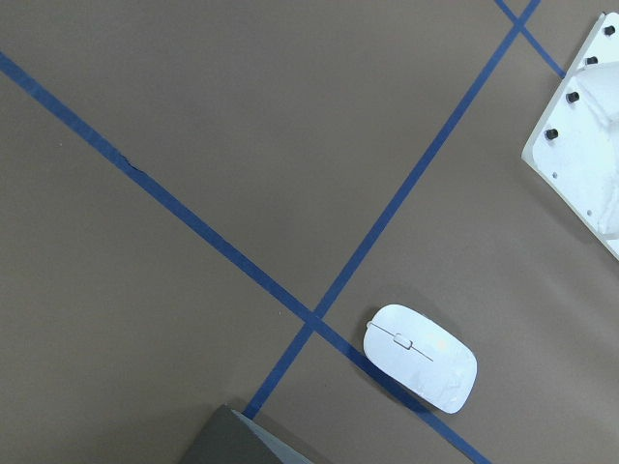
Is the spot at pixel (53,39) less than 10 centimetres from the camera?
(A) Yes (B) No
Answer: (B) No
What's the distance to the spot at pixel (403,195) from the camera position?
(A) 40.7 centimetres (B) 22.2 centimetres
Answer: (A) 40.7 centimetres
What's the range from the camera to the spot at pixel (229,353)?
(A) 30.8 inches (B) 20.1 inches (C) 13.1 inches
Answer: (C) 13.1 inches
